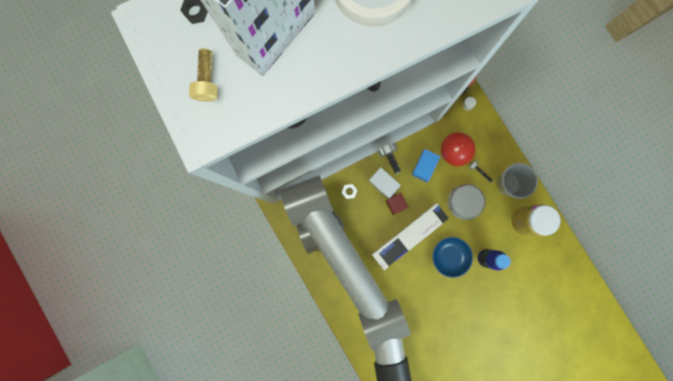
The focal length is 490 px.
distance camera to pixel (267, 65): 558 millimetres.
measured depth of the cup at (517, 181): 1197 millimetres.
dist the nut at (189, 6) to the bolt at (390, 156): 690 millimetres.
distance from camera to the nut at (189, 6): 575 millimetres.
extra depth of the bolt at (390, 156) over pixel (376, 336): 235 millimetres.
